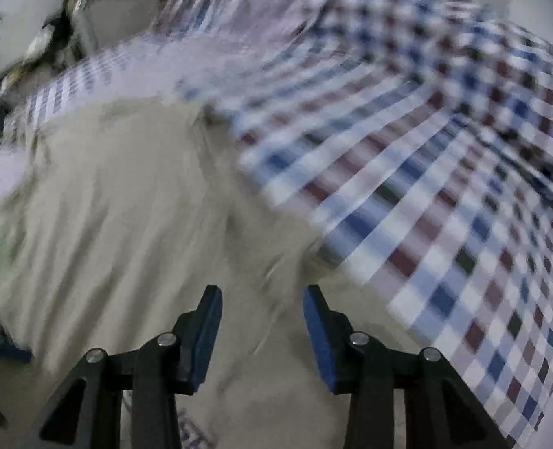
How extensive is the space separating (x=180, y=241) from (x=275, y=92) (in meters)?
0.240

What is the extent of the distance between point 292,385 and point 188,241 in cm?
13.4

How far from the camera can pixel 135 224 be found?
201 mm

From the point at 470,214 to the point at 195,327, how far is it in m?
0.269

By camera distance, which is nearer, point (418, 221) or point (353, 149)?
point (418, 221)

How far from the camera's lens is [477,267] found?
7.01 inches

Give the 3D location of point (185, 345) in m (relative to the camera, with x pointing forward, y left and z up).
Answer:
(0.072, 0.030, -0.040)

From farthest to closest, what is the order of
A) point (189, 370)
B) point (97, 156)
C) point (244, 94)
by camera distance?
point (244, 94)
point (97, 156)
point (189, 370)

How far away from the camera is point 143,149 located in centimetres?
25.4

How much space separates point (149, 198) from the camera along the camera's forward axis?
0.216m

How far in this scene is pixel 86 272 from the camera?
17.3 centimetres

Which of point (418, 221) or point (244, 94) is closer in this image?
point (418, 221)

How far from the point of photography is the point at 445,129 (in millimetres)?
282

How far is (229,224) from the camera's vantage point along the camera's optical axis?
20.1 cm

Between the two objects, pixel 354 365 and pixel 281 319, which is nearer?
pixel 354 365

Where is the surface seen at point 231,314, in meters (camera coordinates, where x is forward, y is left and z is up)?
(0.163, 0.030, -0.062)

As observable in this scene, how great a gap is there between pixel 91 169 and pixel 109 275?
0.158 meters

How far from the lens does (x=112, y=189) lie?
0.223m

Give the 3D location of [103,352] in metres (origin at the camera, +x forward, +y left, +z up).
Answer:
(0.060, 0.056, -0.043)

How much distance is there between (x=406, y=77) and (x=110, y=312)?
0.491 metres

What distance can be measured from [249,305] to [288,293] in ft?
0.094

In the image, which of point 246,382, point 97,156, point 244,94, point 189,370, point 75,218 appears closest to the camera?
point 189,370

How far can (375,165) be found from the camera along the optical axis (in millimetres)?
236
